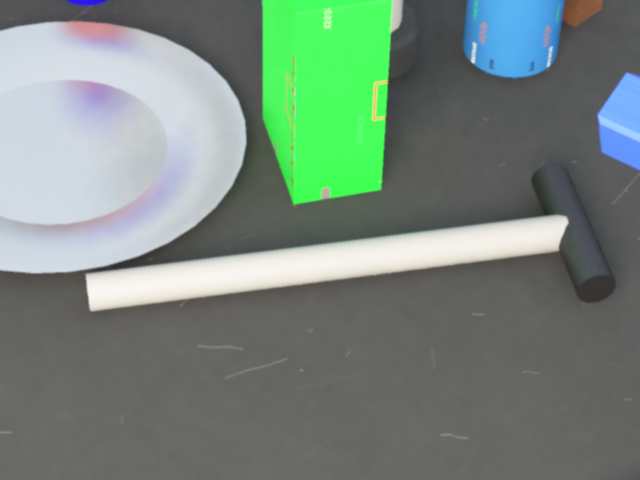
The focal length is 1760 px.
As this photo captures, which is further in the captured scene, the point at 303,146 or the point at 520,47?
the point at 520,47

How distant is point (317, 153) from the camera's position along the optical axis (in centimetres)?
120.0

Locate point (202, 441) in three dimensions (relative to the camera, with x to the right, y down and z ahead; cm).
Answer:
(-7.2, 12.4, 108.0)

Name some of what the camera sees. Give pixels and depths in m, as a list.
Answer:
- hammer [380, 256]: 1.165 m

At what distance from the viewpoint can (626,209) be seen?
123.3cm

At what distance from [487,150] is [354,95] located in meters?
0.14

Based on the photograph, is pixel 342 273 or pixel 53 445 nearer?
pixel 53 445

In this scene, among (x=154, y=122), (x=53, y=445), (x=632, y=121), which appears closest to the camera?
(x=632, y=121)

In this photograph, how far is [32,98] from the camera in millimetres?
1298

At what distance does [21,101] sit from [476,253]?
0.36 meters

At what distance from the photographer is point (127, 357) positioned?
3.697ft

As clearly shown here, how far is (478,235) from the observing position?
117.6cm

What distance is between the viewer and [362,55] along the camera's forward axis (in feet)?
3.77

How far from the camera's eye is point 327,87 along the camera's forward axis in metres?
1.16

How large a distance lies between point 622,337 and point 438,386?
13.0cm

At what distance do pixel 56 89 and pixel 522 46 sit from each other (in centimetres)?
34.7

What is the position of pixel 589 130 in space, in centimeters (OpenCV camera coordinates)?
(19.8, -8.0, 129.1)

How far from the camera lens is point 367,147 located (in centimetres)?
120.9
